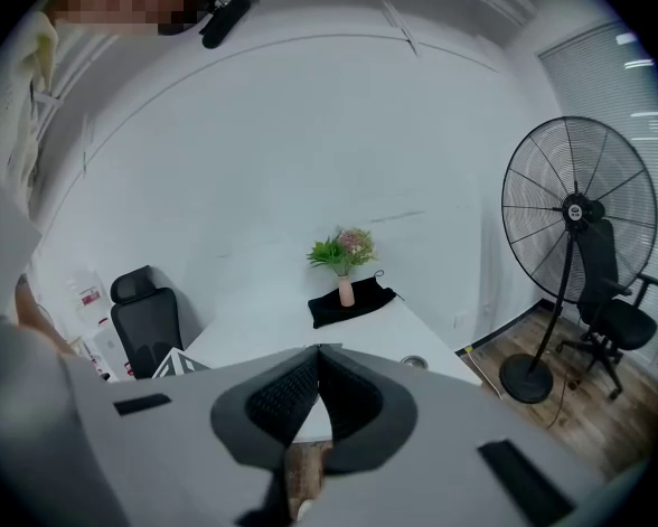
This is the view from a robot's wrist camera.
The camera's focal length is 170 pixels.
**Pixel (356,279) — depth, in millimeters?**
774

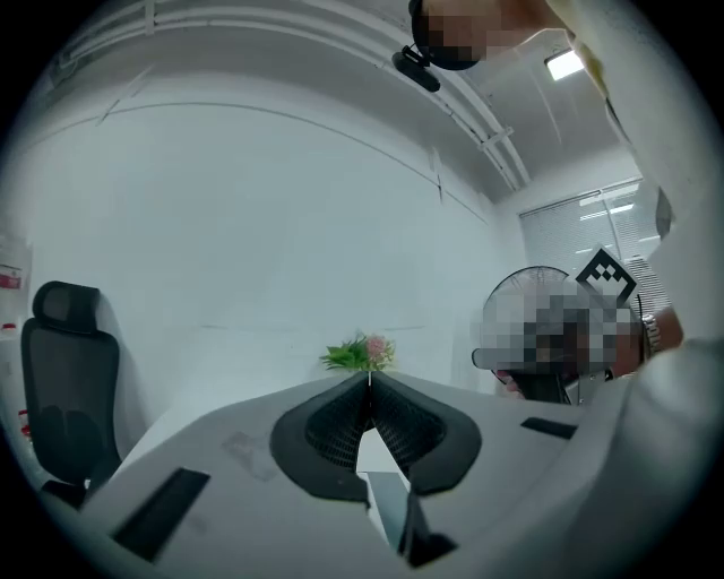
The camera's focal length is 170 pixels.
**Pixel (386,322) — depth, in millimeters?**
790

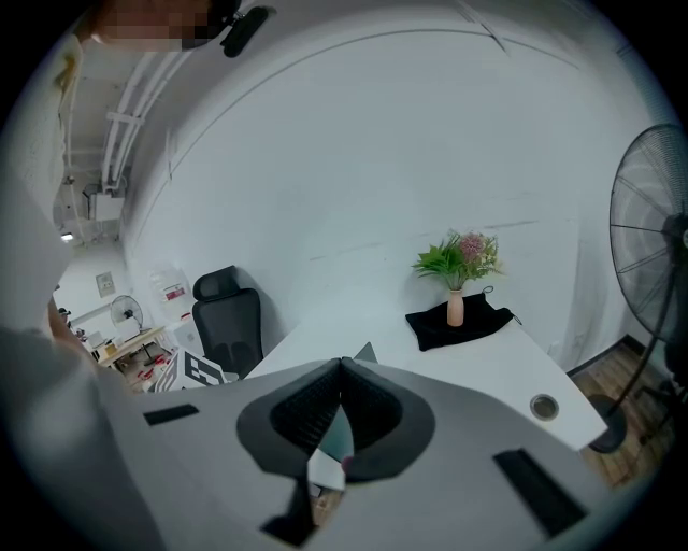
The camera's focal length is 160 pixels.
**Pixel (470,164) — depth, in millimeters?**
424

